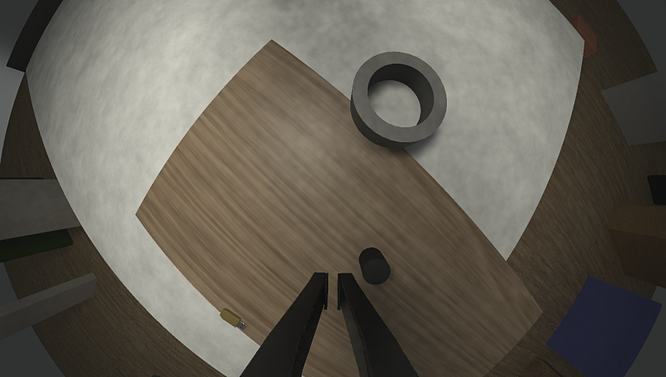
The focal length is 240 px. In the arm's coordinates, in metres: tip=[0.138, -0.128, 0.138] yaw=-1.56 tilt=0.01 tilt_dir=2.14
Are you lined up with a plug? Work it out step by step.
Plug: at (232, 319)
Going straight down, the gripper lands at: (335, 236)
Gap right in the image: about -0.142 m
Gap up in the image: about -0.130 m
Image right, in the arm's axes = (cos(yaw), sin(yaw)) = (cos(-1.56), sin(-1.56)) = (0.011, -1.000)
Image up, in the arm's axes = (-sin(yaw), cos(yaw)) = (1.000, 0.011)
Move = gap right * image right + gap up * image up = -0.142 * (0.011, -1.000) + (-0.130) * (1.000, 0.011) = (-0.132, 0.141) m
New position = tip + move = (0.138, -0.128) + (-0.132, 0.141) = (0.006, 0.013) m
Length of the move = sqrt((-0.132)^2 + 0.141^2) = 0.193 m
Lined up (within 0.02 m)? 0.193 >= 0.02, so no
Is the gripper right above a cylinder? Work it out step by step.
Cylinder: at (374, 266)
Going straight down, the gripper lands at: (335, 236)
Gap right in the image: about 0.043 m
Gap up in the image: about -0.021 m
Image right, in the arm's axes = (cos(yaw), sin(yaw)) = (cos(-1.56), sin(-1.56)) = (0.011, -1.000)
Image up, in the arm's axes = (-sin(yaw), cos(yaw)) = (1.000, 0.011)
Move = gap right * image right + gap up * image up = 0.043 * (0.011, -1.000) + (-0.021) * (1.000, 0.011) = (-0.021, -0.043) m
New position = tip + move = (0.138, -0.128) + (-0.021, -0.043) = (0.117, -0.171) m
Length of the move = sqrt((-0.021)^2 + (-0.043)^2) = 0.048 m
Lined up (within 0.02 m)? 0.048 >= 0.02, so no
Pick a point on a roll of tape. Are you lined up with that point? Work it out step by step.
Roll of tape: at (411, 78)
Going straight down, the gripper lands at: (335, 236)
Gap right in the image: about 0.089 m
Gap up in the image: about 0.197 m
Image right, in the arm's axes = (cos(yaw), sin(yaw)) = (cos(-1.56), sin(-1.56)) = (0.011, -1.000)
Image up, in the arm's axes = (-sin(yaw), cos(yaw)) = (1.000, 0.011)
Move = gap right * image right + gap up * image up = 0.089 * (0.011, -1.000) + 0.197 * (1.000, 0.011) = (0.198, -0.087) m
New position = tip + move = (0.138, -0.128) + (0.198, -0.087) = (0.336, -0.215) m
Length of the move = sqrt(0.198^2 + (-0.087)^2) = 0.216 m
Lined up (within 0.02 m)? 0.216 >= 0.02, so no
